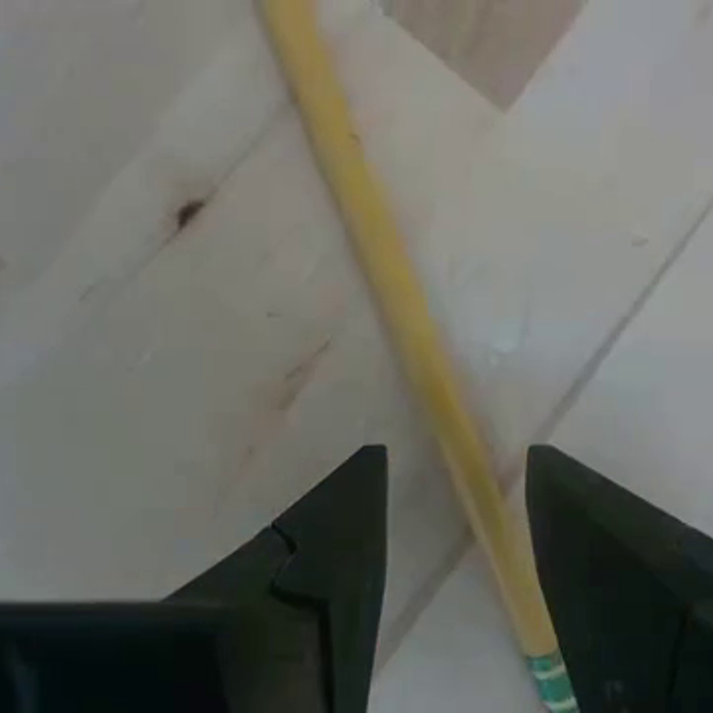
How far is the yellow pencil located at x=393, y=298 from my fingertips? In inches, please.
roughly 1.3 in
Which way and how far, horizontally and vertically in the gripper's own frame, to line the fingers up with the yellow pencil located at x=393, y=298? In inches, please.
left by 0.4 in, up by 1.0 in
